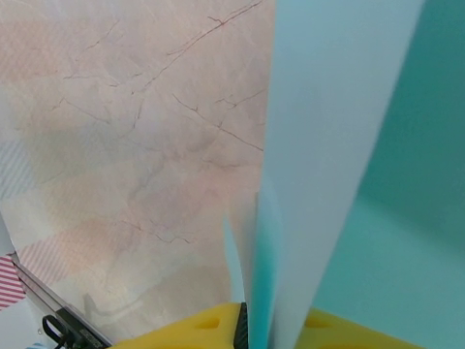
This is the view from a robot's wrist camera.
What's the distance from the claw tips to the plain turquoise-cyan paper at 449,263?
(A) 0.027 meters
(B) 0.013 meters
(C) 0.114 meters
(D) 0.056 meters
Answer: D
